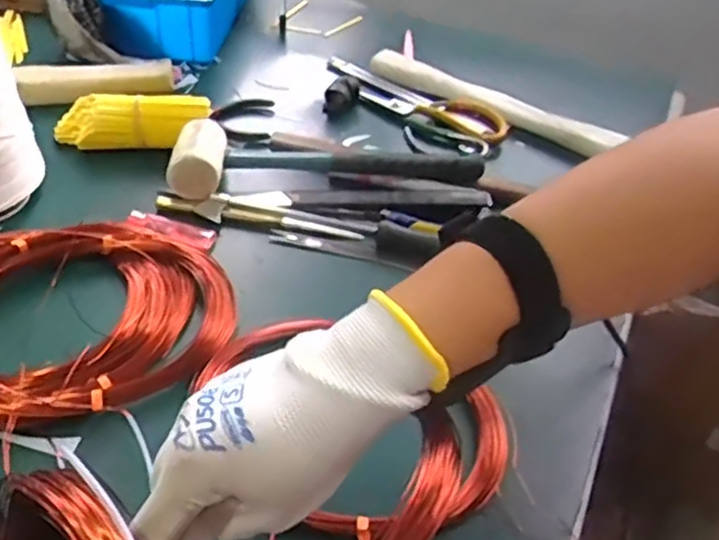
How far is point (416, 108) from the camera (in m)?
0.764
